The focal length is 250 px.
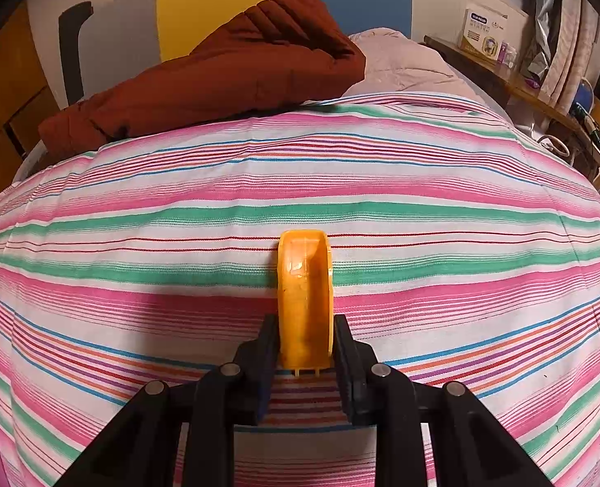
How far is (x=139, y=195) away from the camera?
0.579 ft

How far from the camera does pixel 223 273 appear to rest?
5.55 inches

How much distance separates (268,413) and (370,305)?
0.078 metres

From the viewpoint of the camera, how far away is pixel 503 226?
156 millimetres

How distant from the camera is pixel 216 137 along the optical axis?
21.2 centimetres

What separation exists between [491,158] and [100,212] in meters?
0.387

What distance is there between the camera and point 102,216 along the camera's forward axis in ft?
0.549

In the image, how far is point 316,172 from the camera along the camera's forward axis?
18.2cm

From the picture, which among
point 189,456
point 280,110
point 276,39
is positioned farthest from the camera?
point 276,39

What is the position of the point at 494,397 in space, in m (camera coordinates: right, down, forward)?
(0.112, 0.087, 0.091)

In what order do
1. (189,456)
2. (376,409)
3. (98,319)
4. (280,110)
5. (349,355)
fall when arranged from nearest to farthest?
(189,456) < (376,409) < (349,355) < (98,319) < (280,110)

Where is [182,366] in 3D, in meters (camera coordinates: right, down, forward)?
(-0.062, 0.064, 0.110)

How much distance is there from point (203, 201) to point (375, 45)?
0.476 meters

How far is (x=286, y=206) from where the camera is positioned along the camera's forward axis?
0.166 meters

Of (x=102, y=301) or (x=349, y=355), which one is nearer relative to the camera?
(x=349, y=355)

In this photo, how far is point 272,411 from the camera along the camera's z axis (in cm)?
10.0

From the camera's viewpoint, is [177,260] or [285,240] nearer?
[285,240]

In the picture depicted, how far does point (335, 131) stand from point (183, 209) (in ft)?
0.475

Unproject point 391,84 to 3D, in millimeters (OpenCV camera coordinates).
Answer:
(138, -247, 311)

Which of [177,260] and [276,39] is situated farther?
[276,39]

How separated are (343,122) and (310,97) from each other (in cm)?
4.0

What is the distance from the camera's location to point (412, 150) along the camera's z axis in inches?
7.85

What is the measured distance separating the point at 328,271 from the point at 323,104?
20.0 cm
